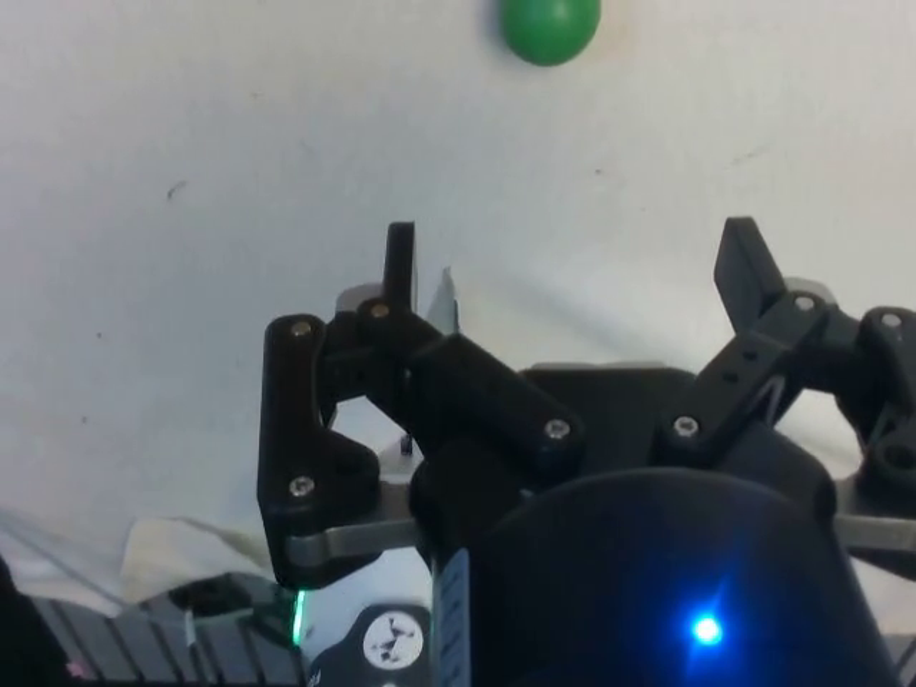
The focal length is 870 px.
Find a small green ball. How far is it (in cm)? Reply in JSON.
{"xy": [548, 32], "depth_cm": 36.6}
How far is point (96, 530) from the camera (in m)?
0.691
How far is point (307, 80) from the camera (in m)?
0.426
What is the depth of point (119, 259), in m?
0.507
